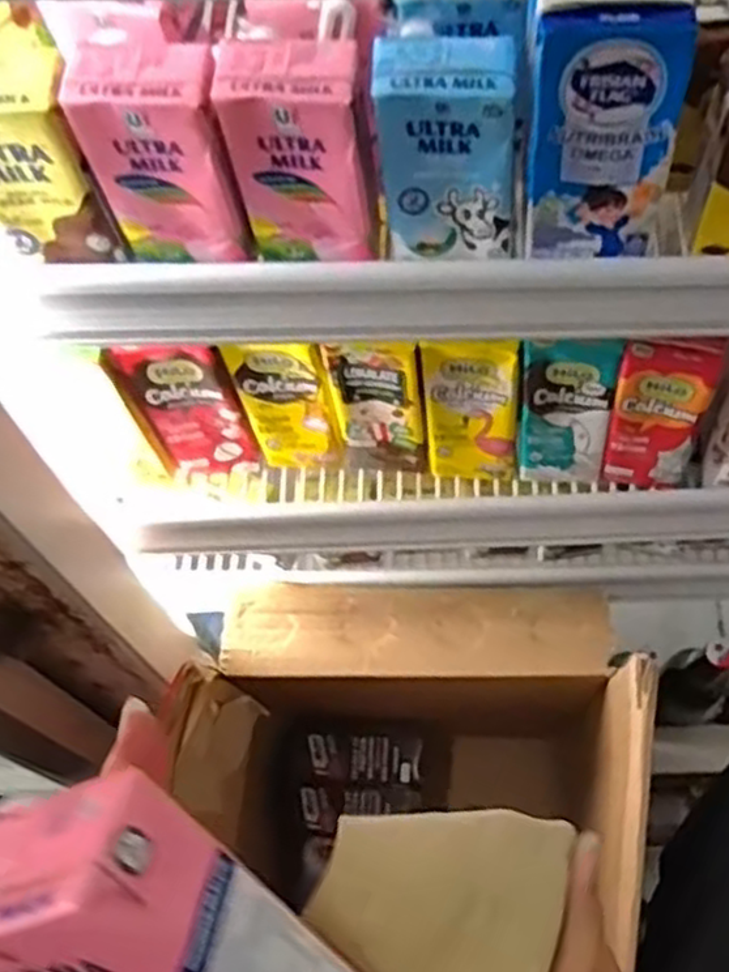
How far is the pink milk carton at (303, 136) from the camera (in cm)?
34.6
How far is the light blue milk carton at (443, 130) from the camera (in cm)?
34.6
